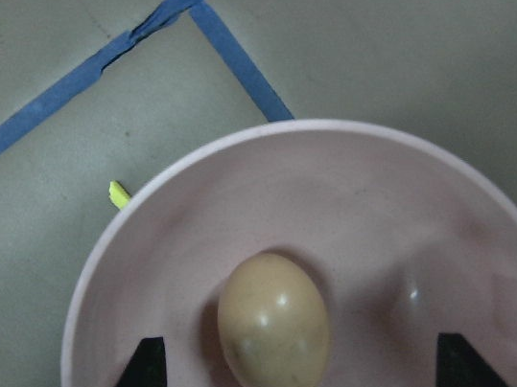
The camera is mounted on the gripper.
The egg @ [272, 339] is located 1 cm from the end effector's fingertips.
From the fingertips, the distance to the pink bowl @ [386, 195] comes to 6 cm.
The left/right displacement of the tiny yellow scrap @ [121, 193] relative to the tool tip is 7 cm to the left.
